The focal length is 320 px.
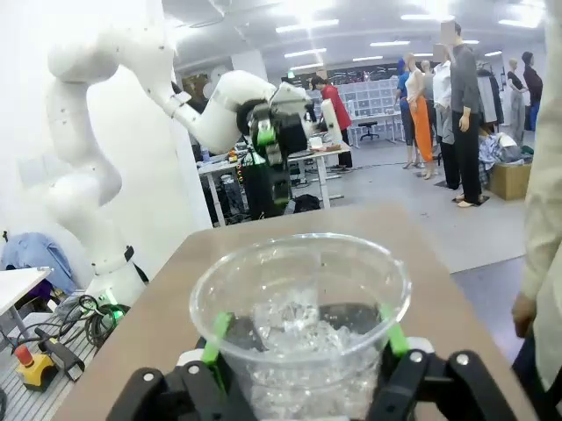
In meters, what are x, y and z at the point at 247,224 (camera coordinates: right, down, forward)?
(-0.078, 0.012, 0.873)

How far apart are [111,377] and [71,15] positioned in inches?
81.99

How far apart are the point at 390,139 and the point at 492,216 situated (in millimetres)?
3280

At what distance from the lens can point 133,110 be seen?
1592 millimetres

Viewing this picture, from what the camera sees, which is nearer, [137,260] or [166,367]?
[166,367]

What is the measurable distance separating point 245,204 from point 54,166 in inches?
82.66

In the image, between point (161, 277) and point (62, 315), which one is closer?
point (161, 277)

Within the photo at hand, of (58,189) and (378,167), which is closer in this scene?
(58,189)

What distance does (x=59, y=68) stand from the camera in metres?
0.508

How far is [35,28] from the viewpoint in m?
1.405

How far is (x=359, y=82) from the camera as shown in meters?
5.021

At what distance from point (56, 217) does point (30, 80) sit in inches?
69.67

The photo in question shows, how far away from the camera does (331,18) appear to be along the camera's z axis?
13.231ft

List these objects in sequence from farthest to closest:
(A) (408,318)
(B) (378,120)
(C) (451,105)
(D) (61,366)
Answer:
(B) (378,120) > (C) (451,105) > (D) (61,366) > (A) (408,318)

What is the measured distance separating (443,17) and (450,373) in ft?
18.161

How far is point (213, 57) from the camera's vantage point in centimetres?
494.2

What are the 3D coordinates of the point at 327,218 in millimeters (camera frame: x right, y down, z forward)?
(130, -4, 791)

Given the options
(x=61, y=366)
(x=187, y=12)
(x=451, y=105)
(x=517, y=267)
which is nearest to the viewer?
(x=61, y=366)

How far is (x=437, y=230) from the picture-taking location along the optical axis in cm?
244.3

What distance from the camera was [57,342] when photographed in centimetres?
60.9

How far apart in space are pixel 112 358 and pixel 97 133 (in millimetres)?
1628

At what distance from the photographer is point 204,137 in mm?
638

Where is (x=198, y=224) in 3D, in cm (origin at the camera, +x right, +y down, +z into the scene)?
(-46.4, 2.1, 187.5)
